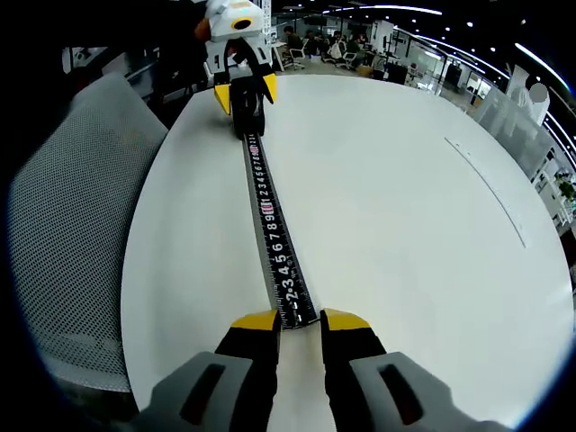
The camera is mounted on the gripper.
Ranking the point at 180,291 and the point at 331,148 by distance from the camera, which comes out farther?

The point at 331,148.

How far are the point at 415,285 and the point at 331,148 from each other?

About 7.7 inches.

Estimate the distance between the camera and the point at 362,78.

About 21.4 inches.

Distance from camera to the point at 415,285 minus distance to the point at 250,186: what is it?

About -2.3 inches.

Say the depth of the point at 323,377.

About 3.9 inches.

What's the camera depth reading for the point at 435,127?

About 13.3 inches.

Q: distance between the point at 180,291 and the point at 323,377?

About 5.2 inches.

